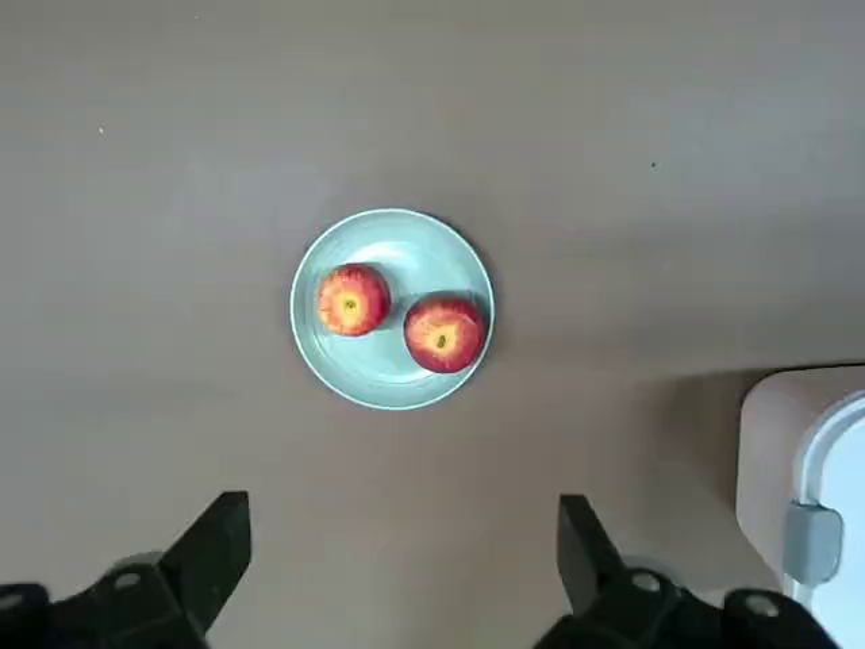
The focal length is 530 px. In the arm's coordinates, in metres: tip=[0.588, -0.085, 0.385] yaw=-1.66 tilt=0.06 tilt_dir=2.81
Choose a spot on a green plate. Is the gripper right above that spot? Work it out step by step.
Green plate: pixel (422, 257)
Spot straight below the gripper: (436, 323)
Error right in the picture ≈ -0.015 m
Error up in the picture ≈ 0.057 m
Picture right, in the arm's axes = (cos(yaw), sin(yaw)) = (cos(-1.66), sin(-1.66)) = (-0.089, -0.996)
Picture up, in the arm's axes = (-sin(yaw), cos(yaw)) = (0.996, -0.089)
Move = error right · picture right + error up · picture up = -0.015 · (-0.089, -0.996) + 0.057 · (0.996, -0.089) = (0.058, 0.010) m
Target = tip + move = (0.588, -0.085) + (0.058, 0.010) = (0.646, -0.075) m
Length of the move = √(0.058² + 0.010²) = 0.059 m
Lined up (within 0.02 m)? 0.059 ≥ 0.02, so no
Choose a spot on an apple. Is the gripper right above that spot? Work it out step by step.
Apple: pixel (353, 291)
Spot straight below the gripper: (436, 323)
Error right in the picture ≈ -0.075 m
Error up in the picture ≈ 0.029 m
Picture right, in the arm's axes = (cos(yaw), sin(yaw)) = (cos(-1.66), sin(-1.66)) = (-0.089, -0.996)
Picture up, in the arm's axes = (-sin(yaw), cos(yaw)) = (0.996, -0.089)
Move = error right · picture right + error up · picture up = -0.075 · (-0.089, -0.996) + 0.029 · (0.996, -0.089) = (0.036, 0.072) m
Target = tip + move = (0.588, -0.085) + (0.036, 0.072) = (0.624, -0.013) m
Length of the move = √(0.036² + 0.072²) = 0.080 m
Lined up (within 0.02 m)? 0.080 ≥ 0.02, so no
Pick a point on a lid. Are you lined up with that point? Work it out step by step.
Lid: pixel (825, 534)
Spot straight below the gripper: (436, 323)
Error right in the picture ≈ 0.294 m
Error up in the picture ≈ -0.144 m
Picture right, in the arm's axes = (cos(yaw), sin(yaw)) = (cos(-1.66), sin(-1.66)) = (-0.089, -0.996)
Picture up, in the arm's axes = (-sin(yaw), cos(yaw)) = (0.996, -0.089)
Move = error right · picture right + error up · picture up = 0.294 · (-0.089, -0.996) + (-0.144) · (0.996, -0.089) = (-0.170, -0.280) m
Target = tip + move = (0.588, -0.085) + (-0.170, -0.280) = (0.418, -0.365) m
Length of the move = √((-0.170)² + (-0.280)²) = 0.328 m
Lined up (within 0.02 m)? 0.328 ≥ 0.02, so no
